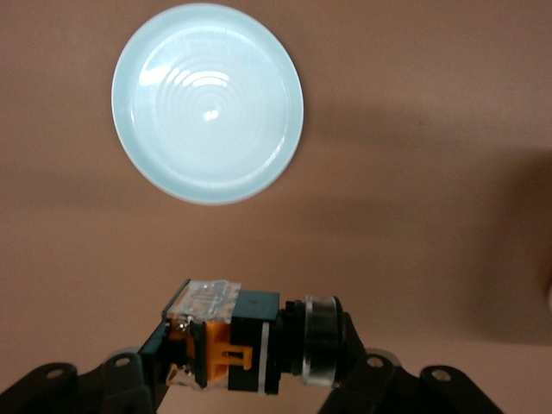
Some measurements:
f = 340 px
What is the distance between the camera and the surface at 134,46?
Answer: ~303 millimeters
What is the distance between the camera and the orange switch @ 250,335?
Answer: ~115 millimeters
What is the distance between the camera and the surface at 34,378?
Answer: ~100 millimeters
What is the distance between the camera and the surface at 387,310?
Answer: ~422 millimeters
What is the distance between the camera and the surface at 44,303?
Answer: ~407 millimeters
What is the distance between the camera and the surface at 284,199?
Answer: ~372 millimeters
